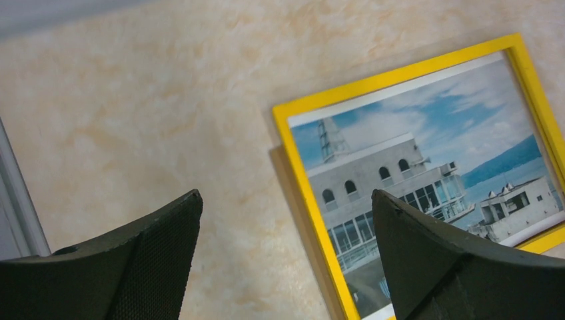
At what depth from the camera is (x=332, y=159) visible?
16.43 inches

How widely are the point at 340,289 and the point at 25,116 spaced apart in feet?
1.540

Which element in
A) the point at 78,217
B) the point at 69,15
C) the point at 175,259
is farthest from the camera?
the point at 69,15

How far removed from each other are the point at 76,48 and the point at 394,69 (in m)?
0.460

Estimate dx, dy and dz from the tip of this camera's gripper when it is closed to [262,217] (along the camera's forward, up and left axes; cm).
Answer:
(24.9, -6.0, 3.5)

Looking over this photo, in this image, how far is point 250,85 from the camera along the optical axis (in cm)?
41.5

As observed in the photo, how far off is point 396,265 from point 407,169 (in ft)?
1.154

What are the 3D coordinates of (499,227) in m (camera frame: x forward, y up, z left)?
(0.451, -0.106, -0.336)

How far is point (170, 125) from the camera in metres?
0.392

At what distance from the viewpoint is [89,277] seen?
64 millimetres

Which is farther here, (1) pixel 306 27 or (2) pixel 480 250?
(1) pixel 306 27

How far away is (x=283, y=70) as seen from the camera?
16.74 inches

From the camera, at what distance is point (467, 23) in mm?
485

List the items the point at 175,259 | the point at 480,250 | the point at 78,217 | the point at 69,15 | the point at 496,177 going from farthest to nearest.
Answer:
the point at 496,177 > the point at 69,15 > the point at 78,217 > the point at 175,259 > the point at 480,250

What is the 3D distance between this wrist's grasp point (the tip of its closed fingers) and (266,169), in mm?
259

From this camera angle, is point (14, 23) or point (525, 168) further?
point (525, 168)

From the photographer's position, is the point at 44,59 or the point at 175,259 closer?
the point at 175,259

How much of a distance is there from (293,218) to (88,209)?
266 mm

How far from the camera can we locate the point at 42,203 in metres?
0.357

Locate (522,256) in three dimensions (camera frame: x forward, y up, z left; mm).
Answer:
(79, -27, -65)

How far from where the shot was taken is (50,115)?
1.211 feet

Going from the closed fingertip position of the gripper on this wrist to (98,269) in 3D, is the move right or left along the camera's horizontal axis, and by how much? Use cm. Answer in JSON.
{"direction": "left", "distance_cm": 4.5}

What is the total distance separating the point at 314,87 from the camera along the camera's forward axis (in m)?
0.430

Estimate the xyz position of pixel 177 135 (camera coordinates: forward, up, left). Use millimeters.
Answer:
(392, 33, 150)

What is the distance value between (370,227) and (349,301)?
0.104 m

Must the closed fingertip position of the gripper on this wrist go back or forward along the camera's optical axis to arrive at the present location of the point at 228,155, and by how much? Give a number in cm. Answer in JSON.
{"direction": "forward", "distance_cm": 25.1}

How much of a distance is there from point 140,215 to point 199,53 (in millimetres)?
235
